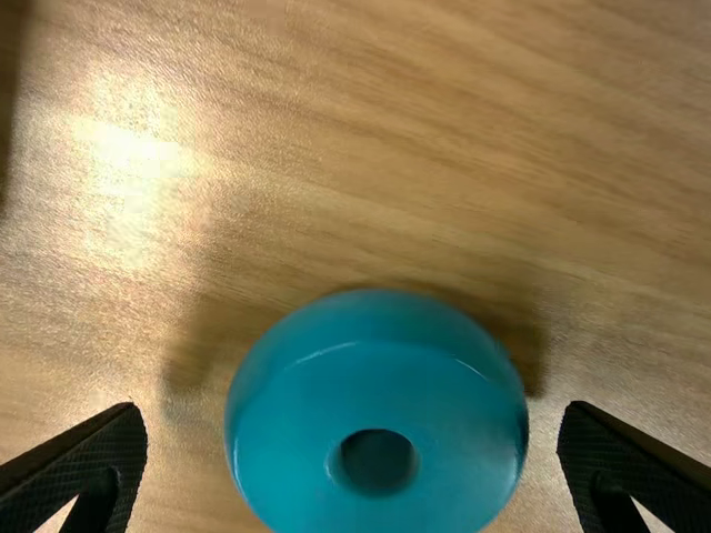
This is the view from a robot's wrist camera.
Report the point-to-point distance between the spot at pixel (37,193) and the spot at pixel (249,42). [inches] Approximately 2.1 inches.
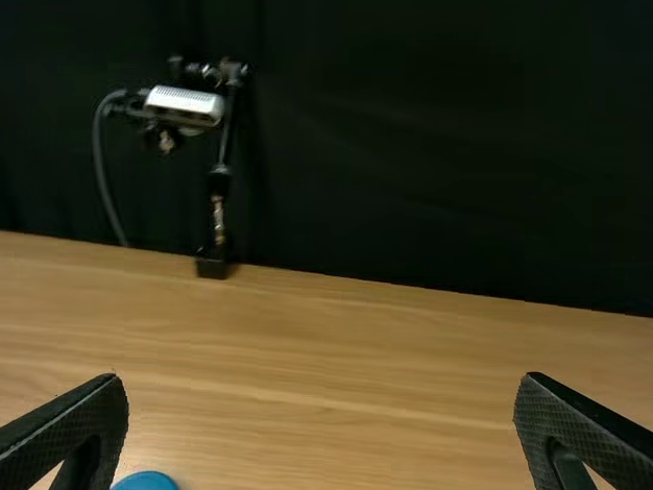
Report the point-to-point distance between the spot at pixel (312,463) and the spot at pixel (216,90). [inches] Approximately 20.0 inches.
